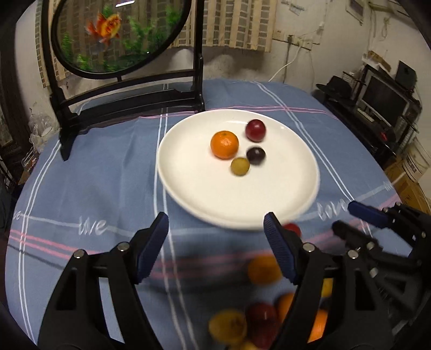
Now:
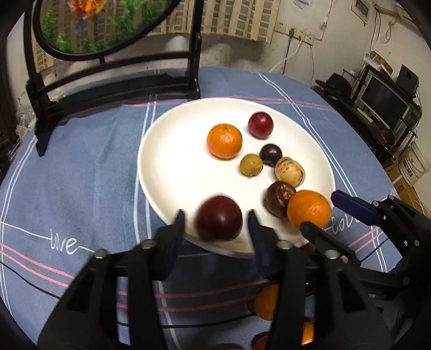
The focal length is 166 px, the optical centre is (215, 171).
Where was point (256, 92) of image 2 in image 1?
[254, 102]
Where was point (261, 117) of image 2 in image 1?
[255, 124]
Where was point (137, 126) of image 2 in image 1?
[152, 135]
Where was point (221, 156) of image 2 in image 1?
[221, 157]
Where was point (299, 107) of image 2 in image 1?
[293, 113]
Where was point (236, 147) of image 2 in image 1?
[234, 150]
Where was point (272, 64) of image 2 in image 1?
[273, 71]
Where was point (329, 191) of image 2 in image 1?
[313, 184]
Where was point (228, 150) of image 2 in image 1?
[227, 152]
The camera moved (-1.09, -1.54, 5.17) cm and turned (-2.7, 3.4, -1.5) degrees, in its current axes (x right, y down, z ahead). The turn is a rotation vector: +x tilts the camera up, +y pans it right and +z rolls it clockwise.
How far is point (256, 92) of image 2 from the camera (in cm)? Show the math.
In image 1: (254, 102)
Lens distortion: too large to triangulate
Estimated depth ≈ 34.5 cm
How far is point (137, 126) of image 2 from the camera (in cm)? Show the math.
In image 1: (152, 135)
Lens distortion: too large to triangulate
Estimated depth ≈ 24.6 cm
